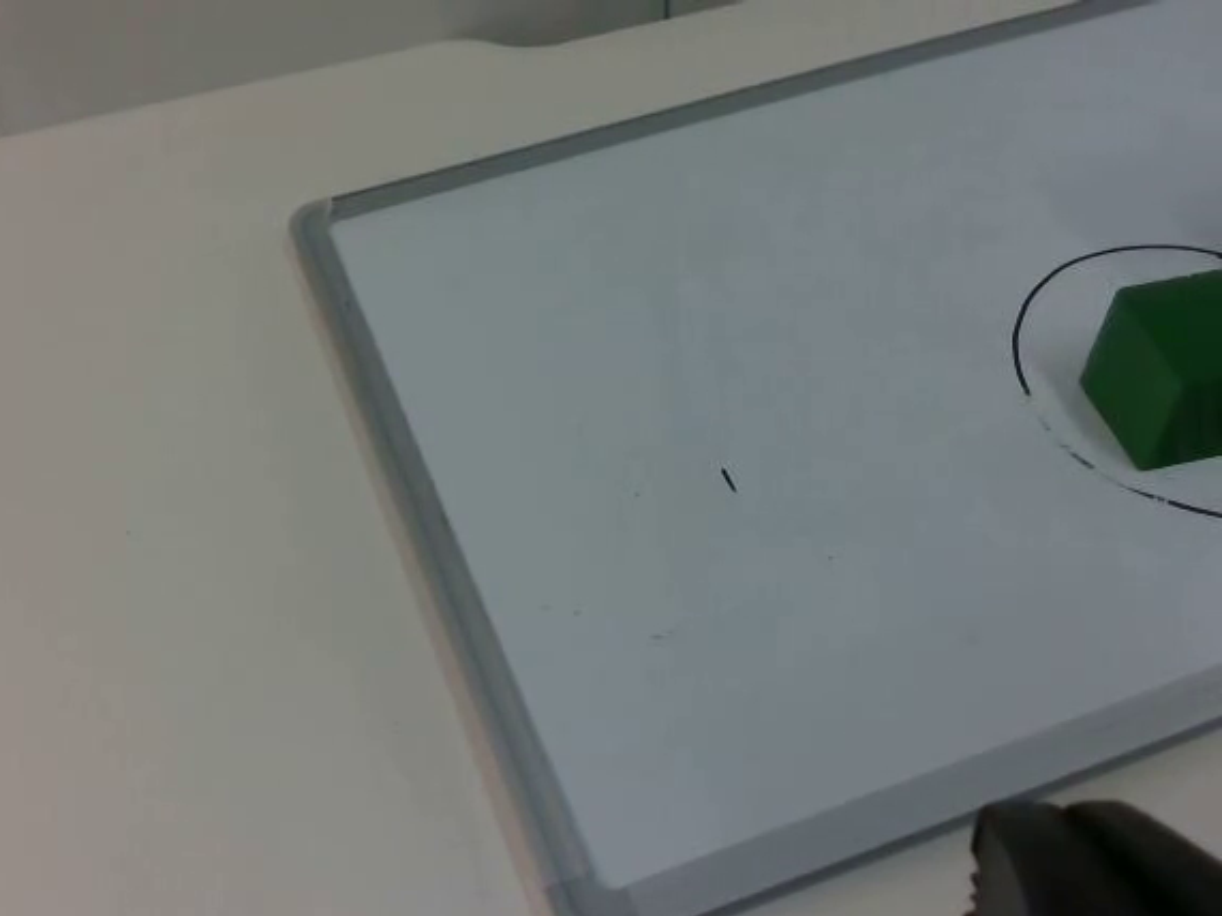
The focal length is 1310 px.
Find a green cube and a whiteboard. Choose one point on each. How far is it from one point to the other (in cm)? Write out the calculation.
Green cube: pixel (1152, 373), depth: about 48.3 cm
Whiteboard: pixel (810, 578), depth: about 47.9 cm
Offset in the image plane: about 14.5 cm
Depth offset = 48.3 - 47.9 = 0.4 cm
Total distance = sqrt(offset in the image plane^2 + depth offset^2) = sqrt(14.5^2 + 0.4^2) = 14.5 cm
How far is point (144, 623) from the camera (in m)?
0.48
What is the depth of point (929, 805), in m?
0.42
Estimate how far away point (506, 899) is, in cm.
40.8
